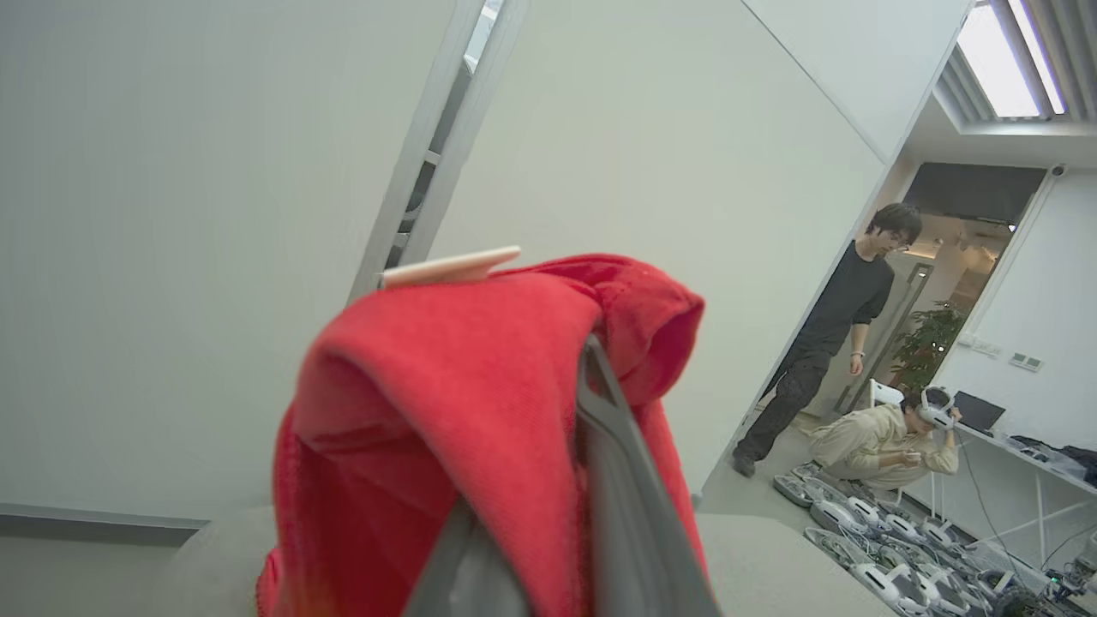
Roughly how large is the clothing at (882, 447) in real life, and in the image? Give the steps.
True span ~ 49.0 cm
Opposite edges: (872, 407), (892, 487)
Span in the image = sqrt((892 - 872)**2 + (487 - 407)**2) = 82 px
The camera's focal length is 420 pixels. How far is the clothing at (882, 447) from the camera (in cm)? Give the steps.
Depth = focal length * true span / span in the image = 420 * 49.0 / 82 = 251.0 cm
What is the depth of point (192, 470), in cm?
63.3
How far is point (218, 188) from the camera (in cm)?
53.3
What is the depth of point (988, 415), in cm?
263.7
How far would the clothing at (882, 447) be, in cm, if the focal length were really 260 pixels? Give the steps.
Depth = focal length * true span / span in the image = 260 * 49.0 / 82 = 155.4 cm
